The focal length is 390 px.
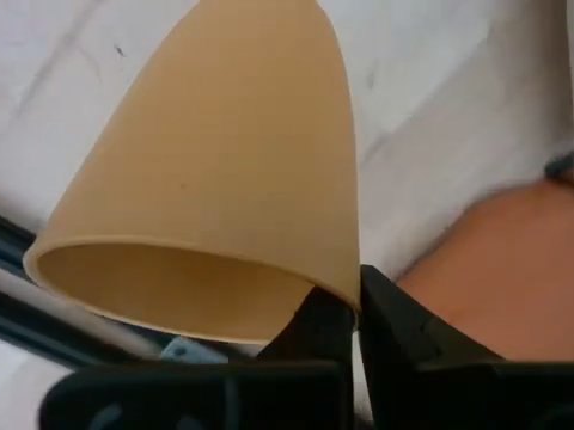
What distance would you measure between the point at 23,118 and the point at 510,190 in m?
0.338

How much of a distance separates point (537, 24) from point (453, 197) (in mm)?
129

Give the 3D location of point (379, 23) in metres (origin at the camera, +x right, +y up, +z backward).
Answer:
(0.058, 0.119, -0.236)

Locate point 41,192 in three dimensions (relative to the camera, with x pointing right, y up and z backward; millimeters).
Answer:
(-159, 14, -263)

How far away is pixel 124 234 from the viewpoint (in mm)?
74

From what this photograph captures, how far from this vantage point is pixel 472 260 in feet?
1.002

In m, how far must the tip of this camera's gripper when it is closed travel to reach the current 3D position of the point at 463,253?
0.228

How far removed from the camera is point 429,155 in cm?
27.7

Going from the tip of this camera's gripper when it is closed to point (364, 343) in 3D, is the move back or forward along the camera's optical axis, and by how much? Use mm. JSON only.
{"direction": "back", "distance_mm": 21}

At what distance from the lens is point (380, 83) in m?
0.252

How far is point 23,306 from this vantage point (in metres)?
0.280

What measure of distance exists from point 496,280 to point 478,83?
171 mm

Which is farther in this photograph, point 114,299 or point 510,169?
point 510,169

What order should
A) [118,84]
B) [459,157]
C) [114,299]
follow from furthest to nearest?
[459,157] > [118,84] > [114,299]

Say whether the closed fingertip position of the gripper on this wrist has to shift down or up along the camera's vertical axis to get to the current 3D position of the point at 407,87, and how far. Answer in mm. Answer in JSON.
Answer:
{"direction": "up", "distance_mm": 106}

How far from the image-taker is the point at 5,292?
0.912 feet

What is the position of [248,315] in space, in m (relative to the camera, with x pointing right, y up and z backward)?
(-0.012, -0.033, -0.128)

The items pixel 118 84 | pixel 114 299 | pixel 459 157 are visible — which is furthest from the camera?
pixel 459 157

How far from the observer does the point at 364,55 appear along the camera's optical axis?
0.244 metres

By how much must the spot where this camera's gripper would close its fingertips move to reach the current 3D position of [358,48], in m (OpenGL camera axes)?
(0.026, 0.125, -0.133)

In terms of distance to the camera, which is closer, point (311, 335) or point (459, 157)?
point (311, 335)

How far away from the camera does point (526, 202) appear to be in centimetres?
28.3

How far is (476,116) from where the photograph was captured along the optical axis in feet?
0.875

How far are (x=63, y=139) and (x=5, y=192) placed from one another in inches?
2.15

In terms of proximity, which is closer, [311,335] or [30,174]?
[311,335]

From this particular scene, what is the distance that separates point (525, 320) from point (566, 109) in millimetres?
199

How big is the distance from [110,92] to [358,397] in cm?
32.9
